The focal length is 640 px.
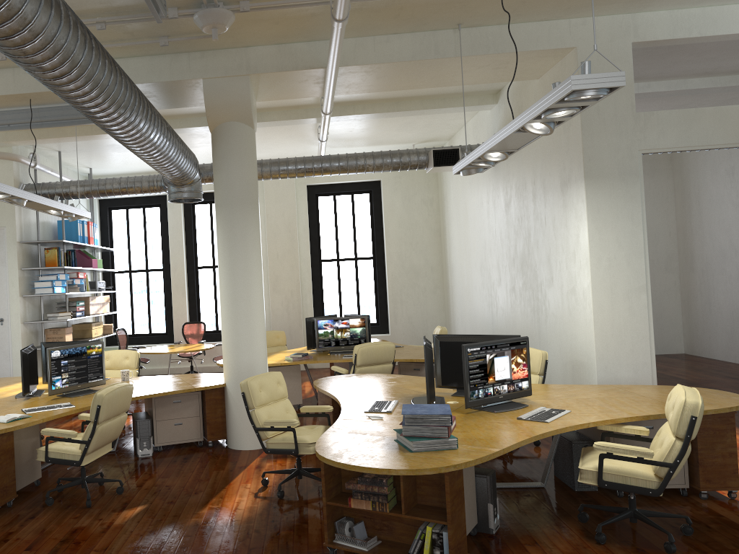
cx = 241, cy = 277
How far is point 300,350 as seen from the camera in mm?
10410

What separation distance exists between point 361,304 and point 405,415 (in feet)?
57.9

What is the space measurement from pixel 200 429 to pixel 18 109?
4.44 m

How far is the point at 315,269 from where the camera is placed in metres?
13.9

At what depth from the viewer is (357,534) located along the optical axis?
4.23 metres

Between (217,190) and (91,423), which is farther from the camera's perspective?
(217,190)

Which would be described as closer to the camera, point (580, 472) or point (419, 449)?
point (419, 449)

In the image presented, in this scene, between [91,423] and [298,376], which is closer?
[91,423]

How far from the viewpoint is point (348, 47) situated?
684 cm

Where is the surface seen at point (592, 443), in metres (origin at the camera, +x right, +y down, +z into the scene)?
(2.91, 1.38, 5.30)

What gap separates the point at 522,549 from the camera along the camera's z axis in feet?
14.0

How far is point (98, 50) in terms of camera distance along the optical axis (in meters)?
4.64

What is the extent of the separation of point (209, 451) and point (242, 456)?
447 millimetres

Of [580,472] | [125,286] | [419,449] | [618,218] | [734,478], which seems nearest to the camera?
[419,449]

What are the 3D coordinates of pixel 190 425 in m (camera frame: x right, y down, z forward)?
(-0.59, 1.72, 7.42)

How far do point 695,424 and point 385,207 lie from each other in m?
9.93

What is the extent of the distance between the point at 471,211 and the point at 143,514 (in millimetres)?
8042

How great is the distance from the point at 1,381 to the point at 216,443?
10.3 ft

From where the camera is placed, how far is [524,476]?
5766 millimetres

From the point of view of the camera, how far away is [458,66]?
23.2ft

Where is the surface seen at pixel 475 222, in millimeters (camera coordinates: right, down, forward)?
(3938, -916, 10757)

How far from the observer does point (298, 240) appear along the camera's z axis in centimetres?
1377

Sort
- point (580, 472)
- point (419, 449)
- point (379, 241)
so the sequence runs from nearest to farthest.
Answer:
point (419, 449)
point (580, 472)
point (379, 241)
